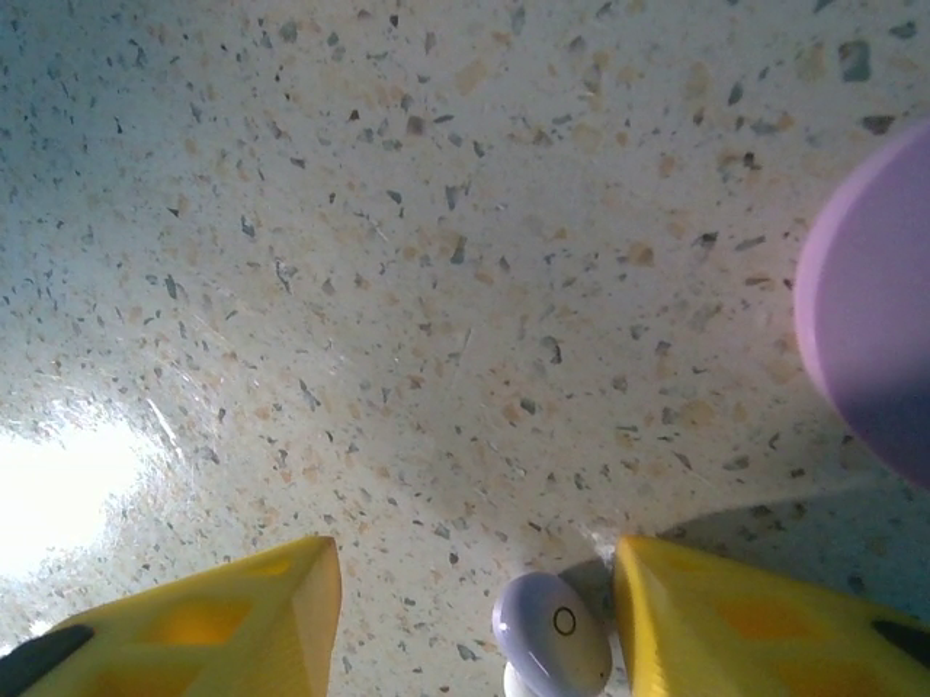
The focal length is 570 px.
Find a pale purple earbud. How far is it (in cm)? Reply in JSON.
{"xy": [552, 633], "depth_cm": 9.0}
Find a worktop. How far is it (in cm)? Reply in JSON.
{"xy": [436, 291], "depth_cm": 9.6}
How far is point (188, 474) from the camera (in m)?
0.134
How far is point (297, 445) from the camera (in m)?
0.117
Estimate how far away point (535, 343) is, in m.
0.090
